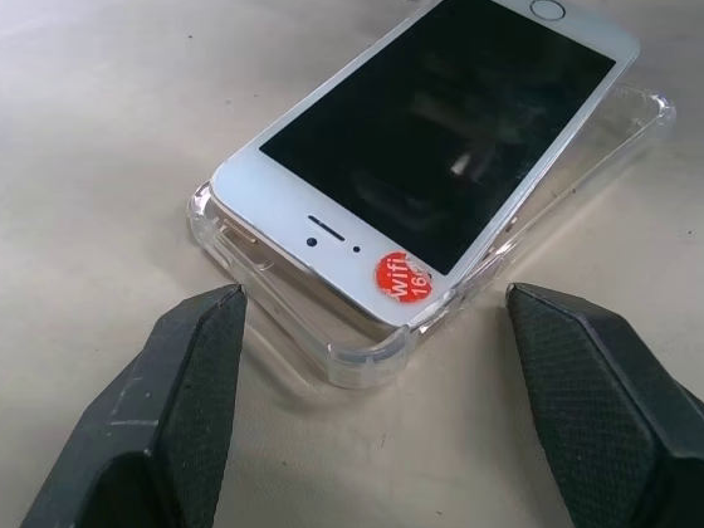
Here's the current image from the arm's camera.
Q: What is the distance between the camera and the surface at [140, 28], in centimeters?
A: The surface at [140, 28] has a depth from the camera of 15.7 cm.
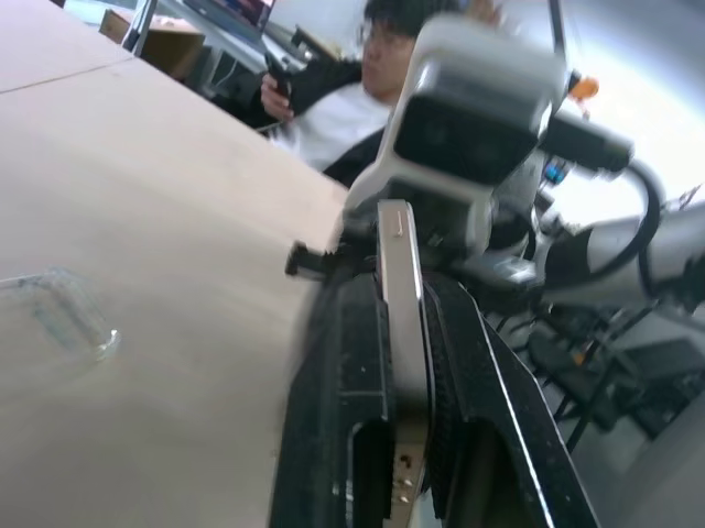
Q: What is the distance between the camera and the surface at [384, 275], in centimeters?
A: The surface at [384, 275] has a depth from the camera of 7.9 cm.
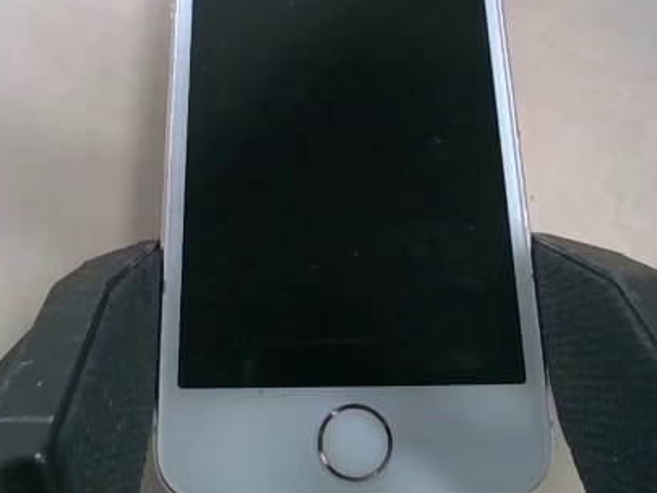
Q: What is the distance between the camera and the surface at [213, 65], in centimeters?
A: The surface at [213, 65] has a depth from the camera of 10.7 cm.
